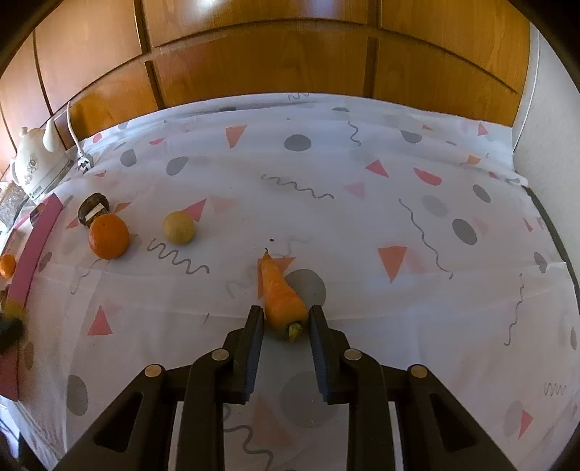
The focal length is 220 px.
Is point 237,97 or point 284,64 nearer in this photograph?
point 284,64

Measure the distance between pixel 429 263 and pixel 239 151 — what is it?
0.704 ft

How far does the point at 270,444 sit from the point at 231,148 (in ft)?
0.869

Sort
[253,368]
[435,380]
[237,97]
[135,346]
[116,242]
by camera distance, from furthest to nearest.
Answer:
[237,97] > [116,242] > [135,346] > [253,368] > [435,380]

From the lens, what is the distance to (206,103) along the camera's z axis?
32.1 cm

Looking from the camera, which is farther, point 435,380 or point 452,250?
point 452,250

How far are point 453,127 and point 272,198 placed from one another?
351 millimetres

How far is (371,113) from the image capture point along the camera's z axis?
296 millimetres

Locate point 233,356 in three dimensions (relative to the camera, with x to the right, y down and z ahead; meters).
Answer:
(-0.021, 0.045, 0.073)

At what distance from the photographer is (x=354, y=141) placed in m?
0.227

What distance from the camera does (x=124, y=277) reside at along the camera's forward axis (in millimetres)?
137

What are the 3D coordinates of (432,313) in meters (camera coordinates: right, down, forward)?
(0.091, 0.048, 0.115)

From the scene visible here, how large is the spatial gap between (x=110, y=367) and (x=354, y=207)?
8.60 inches

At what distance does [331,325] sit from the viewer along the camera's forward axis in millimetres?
116

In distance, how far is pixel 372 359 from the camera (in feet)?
0.229

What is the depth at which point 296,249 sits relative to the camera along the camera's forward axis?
151 mm

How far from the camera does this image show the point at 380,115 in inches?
11.61

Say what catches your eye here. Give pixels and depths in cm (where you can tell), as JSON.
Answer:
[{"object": "carrot", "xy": [281, 294], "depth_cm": 11.4}, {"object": "white teapot", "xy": [34, 158]}]
